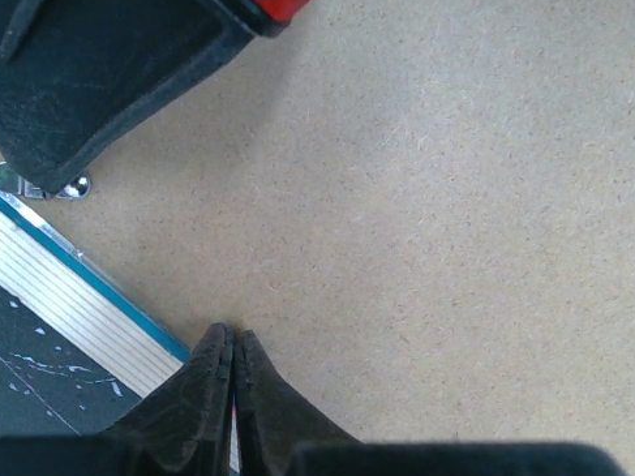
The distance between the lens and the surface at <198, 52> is 7.7 centimetres.
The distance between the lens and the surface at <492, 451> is 3.4 centimetres.
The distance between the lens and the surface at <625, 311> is 16.8 centimetres.
